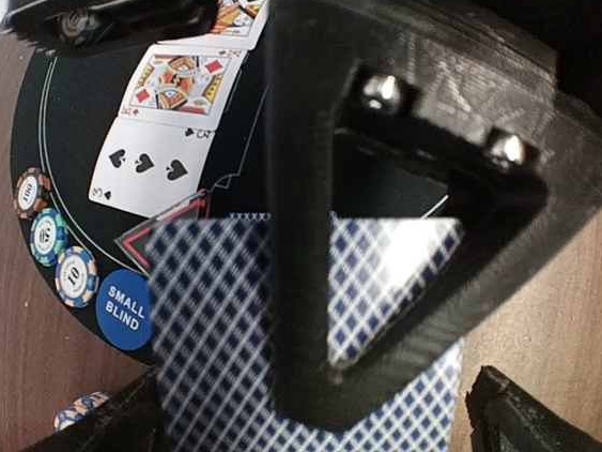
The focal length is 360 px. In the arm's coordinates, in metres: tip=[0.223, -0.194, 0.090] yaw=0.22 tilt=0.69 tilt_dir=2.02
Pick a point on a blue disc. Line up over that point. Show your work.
Blue disc: at (122, 306)
Spot straight below the gripper: (322, 392)
Error right in the picture: about -0.135 m
Error up in the picture: about 0.015 m
Picture right, in the arm's axes = (cos(yaw), sin(yaw)) = (cos(0.22), sin(0.22)) = (0.976, 0.218)
Picture up, in the arm's axes = (-sin(yaw), cos(yaw)) = (-0.218, 0.976)
Move = error right * picture right + error up * picture up = -0.135 * (0.976, 0.218) + 0.015 * (-0.218, 0.976) = (-0.135, -0.015) m
Target = tip + move = (0.223, -0.194) + (-0.135, -0.015) = (0.088, -0.209) m
Distance to move = sqrt((-0.135)^2 + (-0.015)^2) = 0.136 m
Lined up before moving (within 0.02 m)? 0.136 >= 0.02, so no
